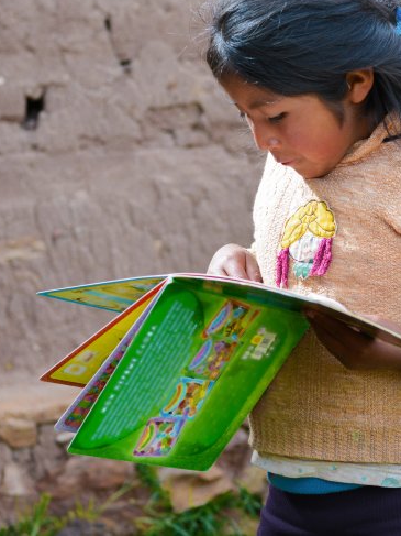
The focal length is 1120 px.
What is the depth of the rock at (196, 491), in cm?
328.3
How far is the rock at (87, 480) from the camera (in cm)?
324.8
